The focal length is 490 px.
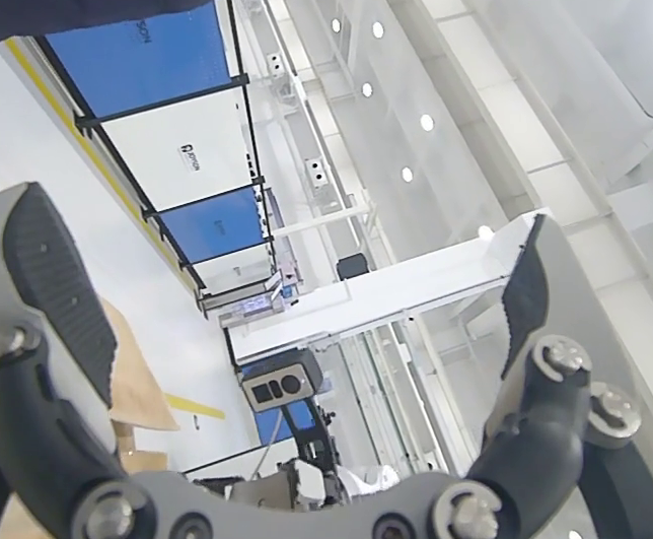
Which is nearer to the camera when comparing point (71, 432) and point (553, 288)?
point (71, 432)

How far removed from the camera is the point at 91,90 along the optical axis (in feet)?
8.972

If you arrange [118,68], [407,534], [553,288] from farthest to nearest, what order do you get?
1. [118,68]
2. [553,288]
3. [407,534]

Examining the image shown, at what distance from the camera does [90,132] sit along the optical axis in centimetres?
297.9

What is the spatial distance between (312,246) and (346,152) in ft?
4.229

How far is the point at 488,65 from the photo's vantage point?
422.4 cm

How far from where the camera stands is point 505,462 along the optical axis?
7.4cm

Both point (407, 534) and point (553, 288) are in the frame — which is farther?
point (553, 288)

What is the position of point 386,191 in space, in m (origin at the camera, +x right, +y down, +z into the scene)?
(0.757, -0.974, 6.017)

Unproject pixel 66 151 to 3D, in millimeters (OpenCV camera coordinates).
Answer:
(-1526, -680, 2669)

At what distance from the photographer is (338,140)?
20.352 feet

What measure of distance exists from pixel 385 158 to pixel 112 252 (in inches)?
153.64

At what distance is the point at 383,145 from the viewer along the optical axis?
6063 mm

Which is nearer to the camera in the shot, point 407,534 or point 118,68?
point 407,534

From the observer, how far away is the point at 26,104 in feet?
7.386

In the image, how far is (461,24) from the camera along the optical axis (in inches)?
169.81

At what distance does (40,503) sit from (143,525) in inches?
0.70

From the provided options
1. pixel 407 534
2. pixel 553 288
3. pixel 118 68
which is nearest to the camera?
pixel 407 534

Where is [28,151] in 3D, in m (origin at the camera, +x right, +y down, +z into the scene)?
(-1.424, -0.552, 2.154)

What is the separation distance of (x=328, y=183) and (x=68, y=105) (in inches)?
149.35

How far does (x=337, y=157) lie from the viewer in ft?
20.303

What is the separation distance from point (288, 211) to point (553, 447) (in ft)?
19.681

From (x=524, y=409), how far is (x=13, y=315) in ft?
0.282
